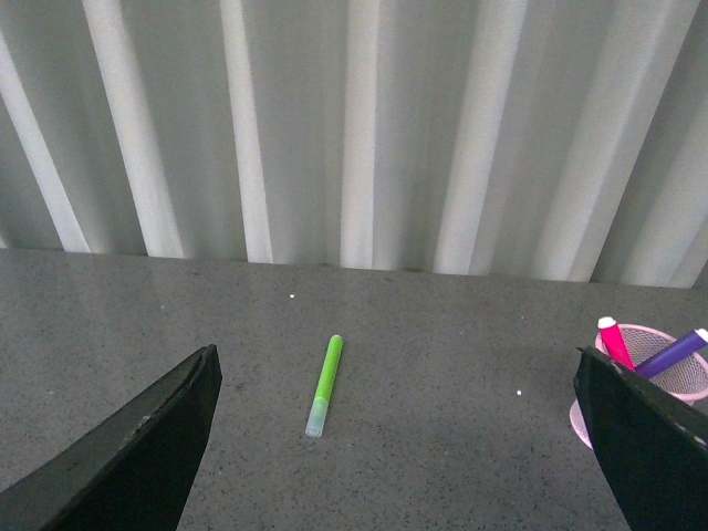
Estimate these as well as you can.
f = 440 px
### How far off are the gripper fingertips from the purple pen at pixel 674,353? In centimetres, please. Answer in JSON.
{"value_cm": 36.3}

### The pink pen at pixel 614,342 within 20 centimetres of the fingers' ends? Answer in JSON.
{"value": false}

